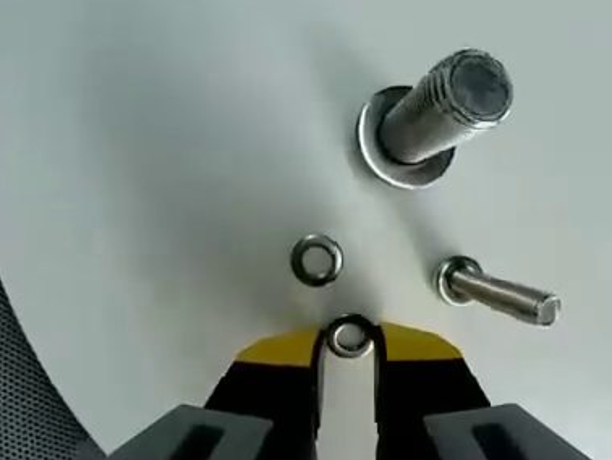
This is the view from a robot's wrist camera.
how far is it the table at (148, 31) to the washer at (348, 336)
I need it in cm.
They're about 15.4 cm apart.
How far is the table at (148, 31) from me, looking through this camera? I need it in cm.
Estimated at 12.2 cm.
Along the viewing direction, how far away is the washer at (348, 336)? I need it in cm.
13.0 cm or so.
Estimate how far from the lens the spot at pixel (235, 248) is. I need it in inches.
5.0 in.
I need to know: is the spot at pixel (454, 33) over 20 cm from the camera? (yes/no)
No.
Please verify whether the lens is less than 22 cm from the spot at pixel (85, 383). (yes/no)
Yes.
